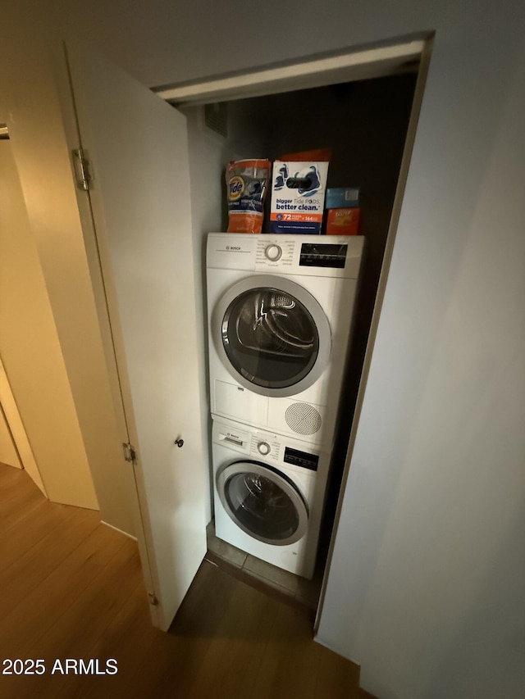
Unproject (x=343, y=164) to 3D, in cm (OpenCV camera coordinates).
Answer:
(43, -98, 143)

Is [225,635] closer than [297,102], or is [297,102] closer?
[225,635]

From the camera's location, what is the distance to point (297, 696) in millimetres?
1020

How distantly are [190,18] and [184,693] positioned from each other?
209 centimetres

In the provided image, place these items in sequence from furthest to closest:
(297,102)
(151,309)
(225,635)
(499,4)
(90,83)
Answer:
(297,102), (225,635), (151,309), (90,83), (499,4)

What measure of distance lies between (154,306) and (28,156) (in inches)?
25.7

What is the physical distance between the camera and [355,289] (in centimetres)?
86

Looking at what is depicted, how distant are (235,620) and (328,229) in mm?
1720

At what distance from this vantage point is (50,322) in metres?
1.22

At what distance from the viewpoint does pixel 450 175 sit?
538 mm

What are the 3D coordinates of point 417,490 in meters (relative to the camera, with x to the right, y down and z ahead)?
(0.43, 0.40, 0.75)

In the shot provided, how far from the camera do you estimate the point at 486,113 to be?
0.49 meters

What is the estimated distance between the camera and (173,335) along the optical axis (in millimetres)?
922

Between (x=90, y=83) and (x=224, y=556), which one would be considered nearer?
(x=90, y=83)

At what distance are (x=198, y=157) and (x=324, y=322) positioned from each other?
800 millimetres

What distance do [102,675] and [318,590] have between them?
3.12ft

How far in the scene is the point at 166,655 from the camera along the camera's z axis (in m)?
1.11

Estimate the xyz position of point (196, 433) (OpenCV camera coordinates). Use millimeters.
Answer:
(-291, 373, 1186)

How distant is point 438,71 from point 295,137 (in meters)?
1.20

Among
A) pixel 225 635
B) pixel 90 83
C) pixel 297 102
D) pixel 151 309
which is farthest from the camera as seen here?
pixel 297 102

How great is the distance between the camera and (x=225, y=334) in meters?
1.12

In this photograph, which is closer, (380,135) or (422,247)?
(422,247)

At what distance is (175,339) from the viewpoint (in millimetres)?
939
